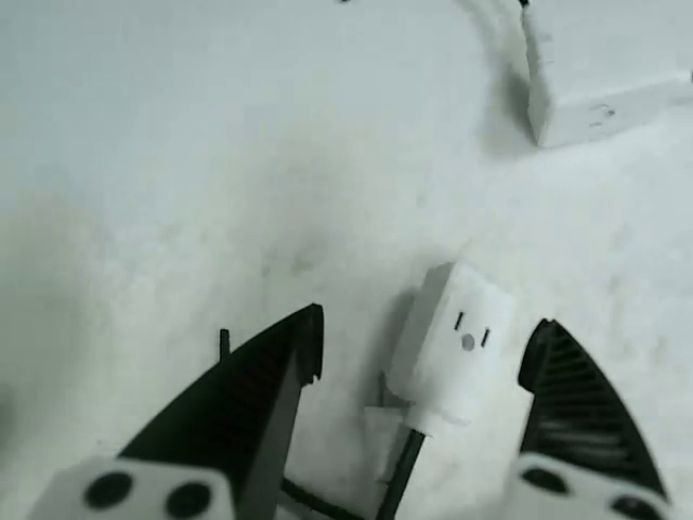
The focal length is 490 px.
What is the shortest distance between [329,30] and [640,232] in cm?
19.2

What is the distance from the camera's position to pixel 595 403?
0.094m

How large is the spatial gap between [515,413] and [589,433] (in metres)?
0.095

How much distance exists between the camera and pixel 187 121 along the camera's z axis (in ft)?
0.946

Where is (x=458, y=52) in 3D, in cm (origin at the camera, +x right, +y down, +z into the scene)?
(5.9, -10.0, 24.7)

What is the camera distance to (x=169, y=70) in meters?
0.311

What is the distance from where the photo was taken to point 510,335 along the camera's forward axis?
18.7cm

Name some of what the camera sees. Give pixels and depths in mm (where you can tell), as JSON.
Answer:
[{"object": "small white plastic socket block", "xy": [460, 341], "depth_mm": 171}, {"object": "wire", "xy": [403, 467]}]

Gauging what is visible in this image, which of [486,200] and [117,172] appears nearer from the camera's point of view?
[486,200]

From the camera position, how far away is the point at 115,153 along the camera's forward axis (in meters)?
0.295

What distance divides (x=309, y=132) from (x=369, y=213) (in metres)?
0.062

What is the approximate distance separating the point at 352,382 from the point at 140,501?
0.131 metres

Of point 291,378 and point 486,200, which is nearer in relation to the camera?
point 291,378

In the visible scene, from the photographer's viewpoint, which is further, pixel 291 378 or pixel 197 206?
pixel 197 206

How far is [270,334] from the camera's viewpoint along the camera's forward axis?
119 mm

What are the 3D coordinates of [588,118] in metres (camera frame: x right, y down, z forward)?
(0.097, -0.053, 0.193)

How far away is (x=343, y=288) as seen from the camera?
21.5 cm

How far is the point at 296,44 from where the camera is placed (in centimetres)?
28.4
